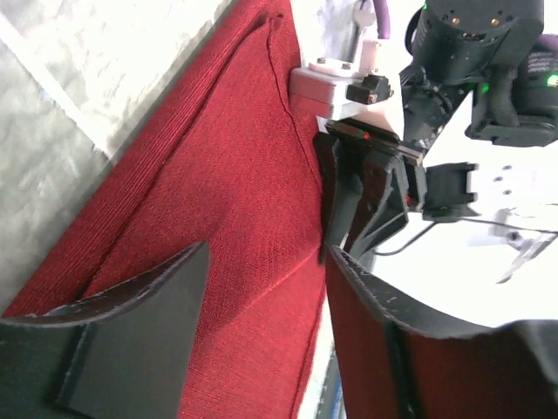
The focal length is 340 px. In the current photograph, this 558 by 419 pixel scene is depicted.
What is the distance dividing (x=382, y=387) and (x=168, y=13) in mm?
142

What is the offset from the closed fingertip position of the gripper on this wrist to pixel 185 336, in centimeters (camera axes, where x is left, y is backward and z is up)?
(2.7, 3.0, -2.6)

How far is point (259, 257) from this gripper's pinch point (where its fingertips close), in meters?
0.051

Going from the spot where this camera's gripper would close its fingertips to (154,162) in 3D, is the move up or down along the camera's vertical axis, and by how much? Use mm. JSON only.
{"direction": "up", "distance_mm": 35}

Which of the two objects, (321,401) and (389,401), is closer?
(389,401)

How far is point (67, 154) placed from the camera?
3.88 inches

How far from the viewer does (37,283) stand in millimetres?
91

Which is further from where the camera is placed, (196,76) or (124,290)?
(196,76)

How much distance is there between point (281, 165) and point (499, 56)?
167 millimetres

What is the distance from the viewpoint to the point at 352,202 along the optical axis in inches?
11.85

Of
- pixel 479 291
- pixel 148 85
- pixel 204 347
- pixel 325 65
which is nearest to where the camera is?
pixel 148 85

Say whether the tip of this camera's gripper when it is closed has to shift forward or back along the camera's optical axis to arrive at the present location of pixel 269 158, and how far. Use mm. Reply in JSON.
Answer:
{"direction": "forward", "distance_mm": 55}

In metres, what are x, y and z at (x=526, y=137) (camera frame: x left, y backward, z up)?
(-0.195, -0.264, 0.058)

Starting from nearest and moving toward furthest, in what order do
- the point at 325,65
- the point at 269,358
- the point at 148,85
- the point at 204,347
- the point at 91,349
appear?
the point at 91,349 < the point at 148,85 < the point at 204,347 < the point at 325,65 < the point at 269,358

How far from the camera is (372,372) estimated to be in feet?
0.236

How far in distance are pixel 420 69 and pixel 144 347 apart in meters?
0.261

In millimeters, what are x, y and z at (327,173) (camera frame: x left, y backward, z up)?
(-40, -279, 31)

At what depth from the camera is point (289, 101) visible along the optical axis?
0.220 m

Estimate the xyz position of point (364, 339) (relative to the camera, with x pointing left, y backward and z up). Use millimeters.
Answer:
(-20, -78, -29)

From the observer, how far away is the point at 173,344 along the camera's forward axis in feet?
0.346

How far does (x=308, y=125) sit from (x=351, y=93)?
0.058 m

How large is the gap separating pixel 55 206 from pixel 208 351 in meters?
0.101

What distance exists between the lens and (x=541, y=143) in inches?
10.45

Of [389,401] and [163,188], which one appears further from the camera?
[163,188]

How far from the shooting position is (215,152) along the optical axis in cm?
15.6

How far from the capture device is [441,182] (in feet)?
1.675

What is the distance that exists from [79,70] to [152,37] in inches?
1.35
